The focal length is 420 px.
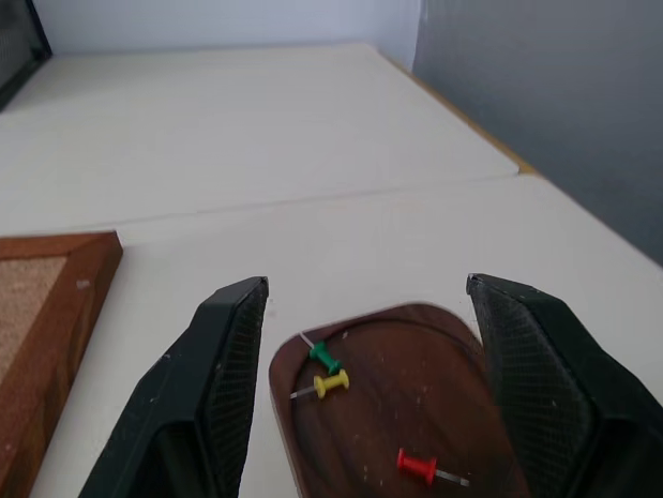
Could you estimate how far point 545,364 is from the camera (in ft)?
0.226

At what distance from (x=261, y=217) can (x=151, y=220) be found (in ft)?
0.236

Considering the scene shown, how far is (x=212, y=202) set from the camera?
295mm

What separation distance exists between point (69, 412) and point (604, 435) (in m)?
0.182

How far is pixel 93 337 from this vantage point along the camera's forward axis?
194mm

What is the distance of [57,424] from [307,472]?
0.099 m

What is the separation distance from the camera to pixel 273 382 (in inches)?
6.88

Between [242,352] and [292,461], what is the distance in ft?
0.323

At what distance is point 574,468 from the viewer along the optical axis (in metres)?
0.062

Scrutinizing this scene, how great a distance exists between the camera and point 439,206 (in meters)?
0.303

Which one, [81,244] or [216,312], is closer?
[216,312]

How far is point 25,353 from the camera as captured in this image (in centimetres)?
17.3

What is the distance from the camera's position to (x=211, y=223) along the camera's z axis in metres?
0.274

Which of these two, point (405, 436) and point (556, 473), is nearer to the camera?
point (556, 473)

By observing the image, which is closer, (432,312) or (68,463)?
(68,463)

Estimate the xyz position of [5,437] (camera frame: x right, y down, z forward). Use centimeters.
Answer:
(-11.3, 6.6, 14.3)

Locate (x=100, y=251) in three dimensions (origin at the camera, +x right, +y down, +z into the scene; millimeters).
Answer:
(-125, 1, 225)

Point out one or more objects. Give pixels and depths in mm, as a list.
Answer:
- brown tray (448, 358): 188 mm
- red pushpin (418, 466): 149 mm
